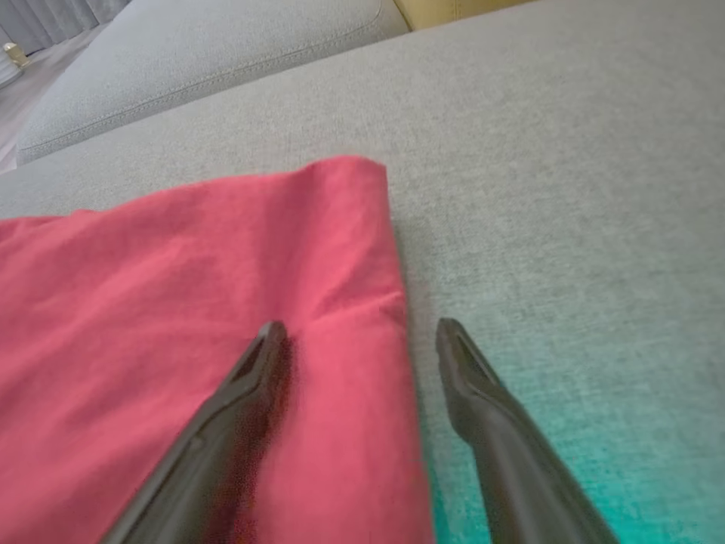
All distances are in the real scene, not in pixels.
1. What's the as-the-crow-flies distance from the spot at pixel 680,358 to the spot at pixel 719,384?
0.01 m
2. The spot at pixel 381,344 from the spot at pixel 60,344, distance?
0.08 m
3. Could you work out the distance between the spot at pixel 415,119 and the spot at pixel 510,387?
0.13 m
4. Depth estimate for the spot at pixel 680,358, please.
0.09 m
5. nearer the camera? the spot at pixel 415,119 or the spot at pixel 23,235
The spot at pixel 23,235
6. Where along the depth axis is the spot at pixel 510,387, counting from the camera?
0.09 m
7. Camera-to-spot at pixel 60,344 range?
0.09 m
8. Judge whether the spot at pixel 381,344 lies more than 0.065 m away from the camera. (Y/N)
Y
